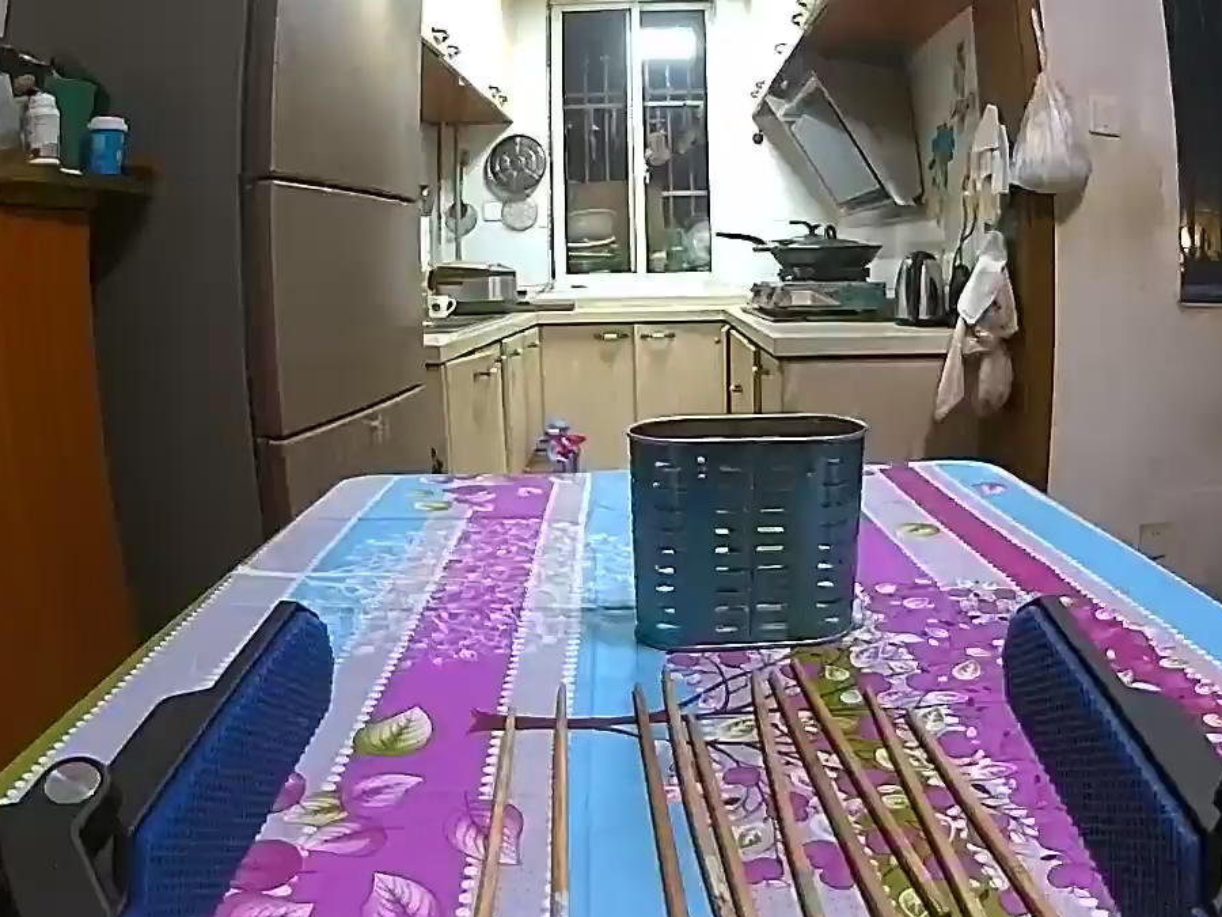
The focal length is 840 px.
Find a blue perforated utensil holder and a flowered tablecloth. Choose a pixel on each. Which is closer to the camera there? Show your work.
Blue perforated utensil holder: pixel (744, 533), depth ≈ 50.6 cm
Flowered tablecloth: pixel (450, 605), depth ≈ 58.6 cm
Depths: 50.6 < 58.6
Closer to the camera: blue perforated utensil holder
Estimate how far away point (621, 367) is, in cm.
343.2
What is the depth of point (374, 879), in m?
0.29
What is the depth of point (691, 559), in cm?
51.0
